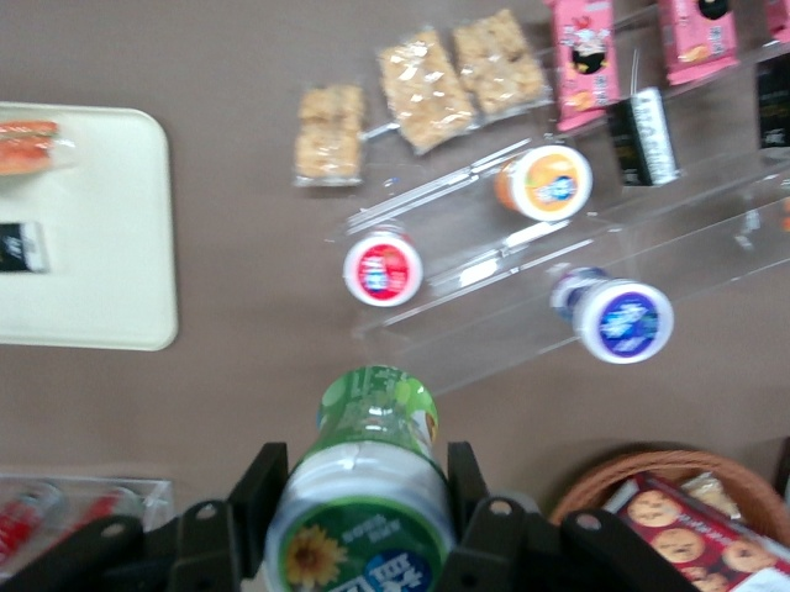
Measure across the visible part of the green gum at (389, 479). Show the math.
True span ≈ 4.5 cm
Endpoints: (289, 479), (446, 479)
Span in the image = 446 - 289 = 157 px
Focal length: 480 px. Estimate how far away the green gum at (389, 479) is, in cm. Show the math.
Depth = focal length × true span / span in the image = 480 × 4.5 / 157 = 13.8 cm
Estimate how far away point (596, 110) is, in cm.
44.1
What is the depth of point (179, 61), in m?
0.496
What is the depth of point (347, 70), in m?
0.495
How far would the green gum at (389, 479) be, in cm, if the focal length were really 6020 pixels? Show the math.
Depth = focal length × true span / span in the image = 6020 × 4.5 / 157 = 172.5 cm
